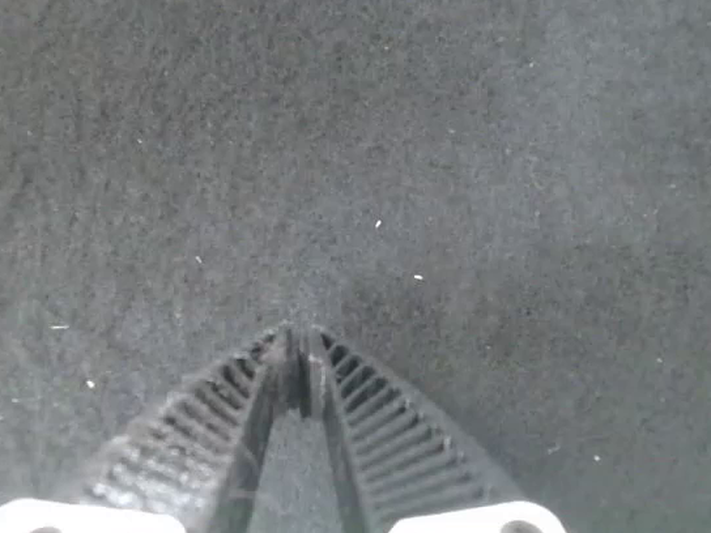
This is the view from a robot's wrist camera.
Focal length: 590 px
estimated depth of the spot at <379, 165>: 0.145 metres.
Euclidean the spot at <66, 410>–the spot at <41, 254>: 0.039 metres.
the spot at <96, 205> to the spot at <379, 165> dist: 0.071 metres.
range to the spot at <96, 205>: 0.145 metres.
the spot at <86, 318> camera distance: 0.146 metres.
